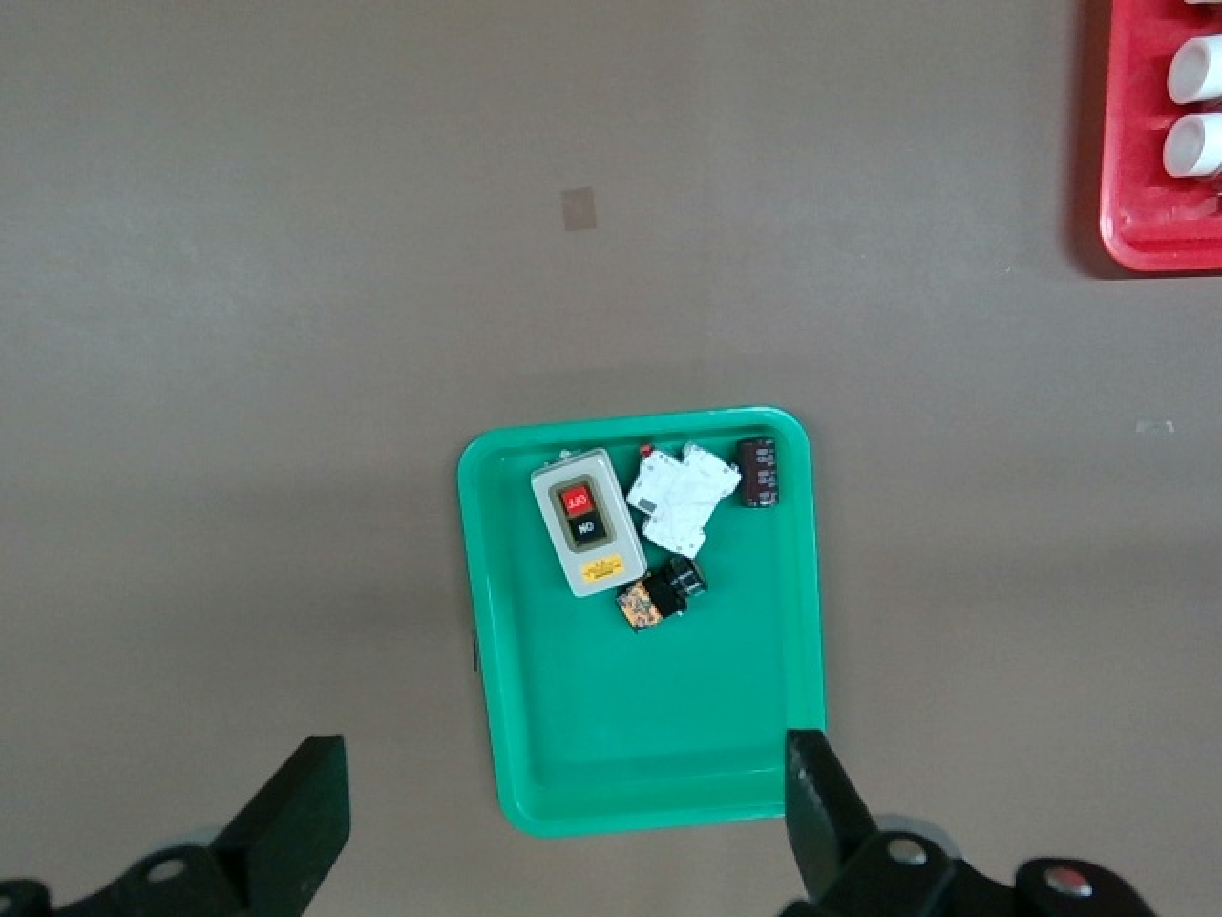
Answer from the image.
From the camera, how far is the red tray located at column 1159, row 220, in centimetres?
Roughly 55.2 centimetres from the viewpoint.
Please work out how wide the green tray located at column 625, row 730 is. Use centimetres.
Around 26.3 centimetres across.
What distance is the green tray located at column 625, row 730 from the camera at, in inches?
It's roughly 24.0 inches from the lens.
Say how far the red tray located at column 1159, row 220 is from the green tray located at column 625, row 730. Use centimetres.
approx 57.3 centimetres
